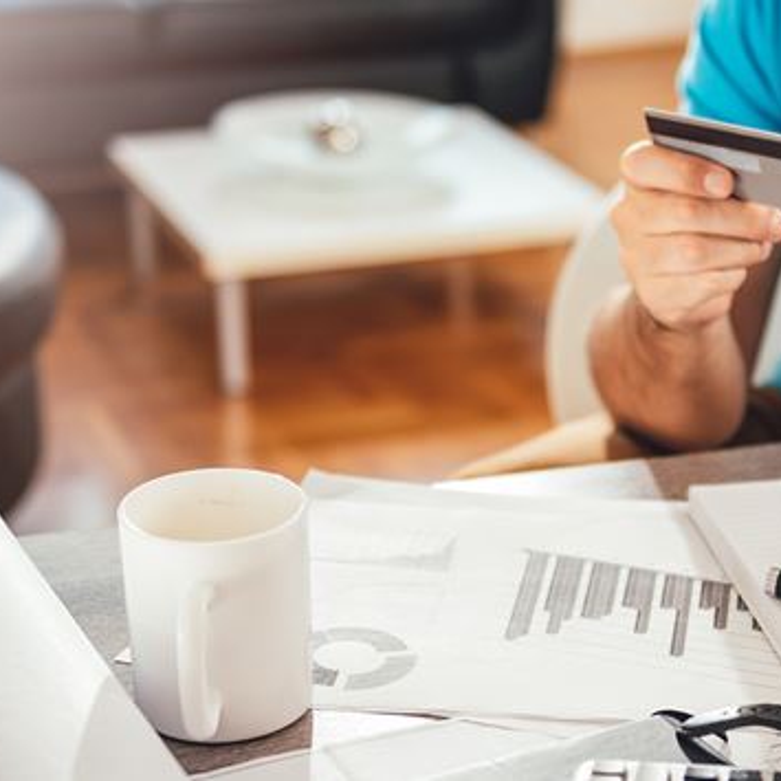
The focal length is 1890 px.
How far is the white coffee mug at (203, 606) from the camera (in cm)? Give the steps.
Endpoints: (215, 468), (215, 744)
Physical span ≈ 11.1 cm
Apparent span = 744 - 468 = 276 px
Depth = focal length × physical span / apparent span = 1890 × 11.1 / 276 = 76.0 cm
